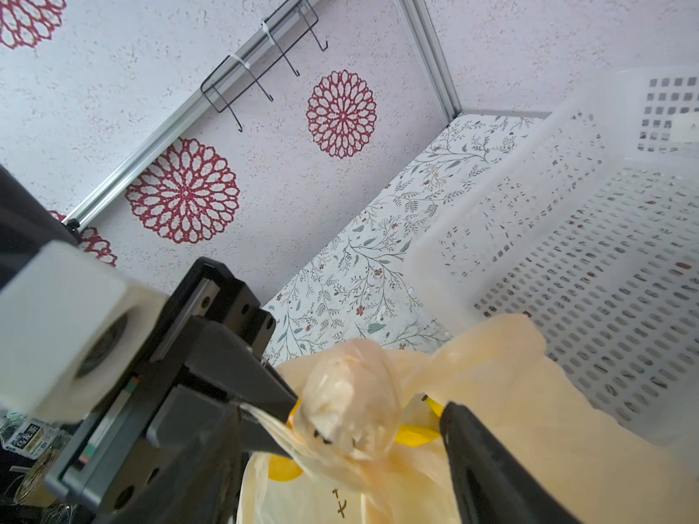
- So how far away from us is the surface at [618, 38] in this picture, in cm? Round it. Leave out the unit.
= 40
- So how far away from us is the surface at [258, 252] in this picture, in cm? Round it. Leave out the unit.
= 72
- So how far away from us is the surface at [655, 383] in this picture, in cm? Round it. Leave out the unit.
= 26
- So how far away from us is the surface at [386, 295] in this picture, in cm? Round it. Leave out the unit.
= 50
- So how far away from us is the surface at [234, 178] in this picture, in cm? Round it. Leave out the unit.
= 63
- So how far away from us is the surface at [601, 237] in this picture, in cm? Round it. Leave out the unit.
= 35
